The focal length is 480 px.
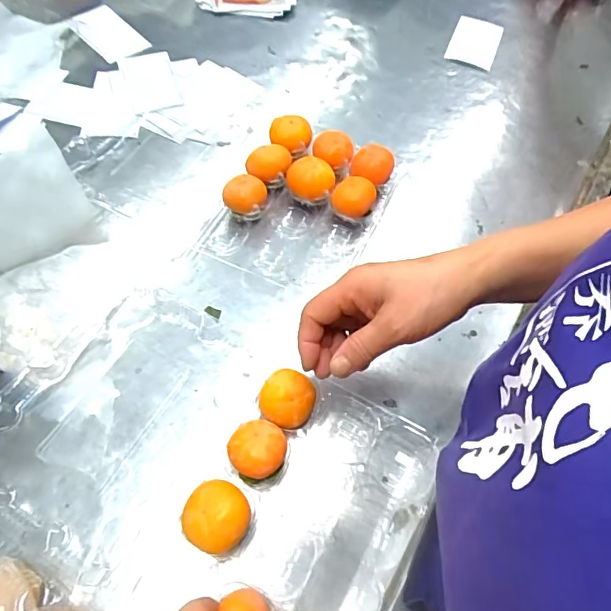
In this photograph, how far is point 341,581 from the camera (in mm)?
360

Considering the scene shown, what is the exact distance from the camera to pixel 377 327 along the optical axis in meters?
0.327

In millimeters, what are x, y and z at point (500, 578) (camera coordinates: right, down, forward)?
(72, 101, 175)

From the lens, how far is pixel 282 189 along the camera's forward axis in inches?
21.06

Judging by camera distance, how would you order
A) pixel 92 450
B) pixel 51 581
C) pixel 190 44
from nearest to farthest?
pixel 51 581 < pixel 92 450 < pixel 190 44

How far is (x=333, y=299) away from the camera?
34.2 centimetres

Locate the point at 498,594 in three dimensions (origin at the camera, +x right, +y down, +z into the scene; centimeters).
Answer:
(7.1, 10.6, 17.4)

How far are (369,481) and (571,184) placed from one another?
44.0cm

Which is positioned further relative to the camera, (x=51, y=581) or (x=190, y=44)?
(x=190, y=44)

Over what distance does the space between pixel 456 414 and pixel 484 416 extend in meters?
0.166

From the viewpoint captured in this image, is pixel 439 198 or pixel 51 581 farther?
pixel 439 198

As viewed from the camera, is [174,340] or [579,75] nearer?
[174,340]

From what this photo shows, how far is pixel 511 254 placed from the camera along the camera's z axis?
0.323 meters

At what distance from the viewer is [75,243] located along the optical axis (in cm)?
50.3

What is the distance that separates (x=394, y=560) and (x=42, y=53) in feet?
2.378

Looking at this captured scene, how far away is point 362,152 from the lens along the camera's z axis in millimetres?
541

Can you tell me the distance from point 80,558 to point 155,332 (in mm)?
193

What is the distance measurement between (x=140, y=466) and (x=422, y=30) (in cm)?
72.6

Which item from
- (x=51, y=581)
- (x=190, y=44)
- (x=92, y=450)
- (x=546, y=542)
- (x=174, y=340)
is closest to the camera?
(x=546, y=542)

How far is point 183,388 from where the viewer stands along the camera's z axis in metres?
0.432

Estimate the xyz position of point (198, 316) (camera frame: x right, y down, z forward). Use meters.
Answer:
(-0.106, 0.011, 0.468)

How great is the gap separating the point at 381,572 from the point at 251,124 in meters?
0.503

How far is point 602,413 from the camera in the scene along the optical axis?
0.178 m
